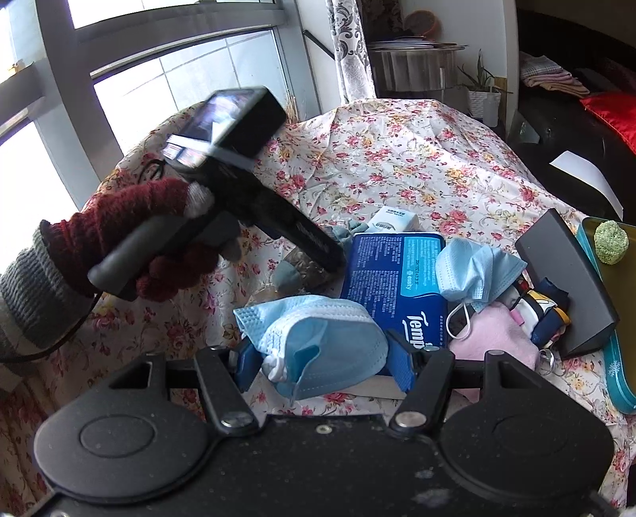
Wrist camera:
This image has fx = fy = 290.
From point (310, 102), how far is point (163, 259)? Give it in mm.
1332 mm
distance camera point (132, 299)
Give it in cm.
18.0 cm
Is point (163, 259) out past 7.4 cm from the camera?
yes
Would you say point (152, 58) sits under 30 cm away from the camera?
no
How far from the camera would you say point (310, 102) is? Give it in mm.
1277 mm
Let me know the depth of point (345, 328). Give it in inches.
4.4 in
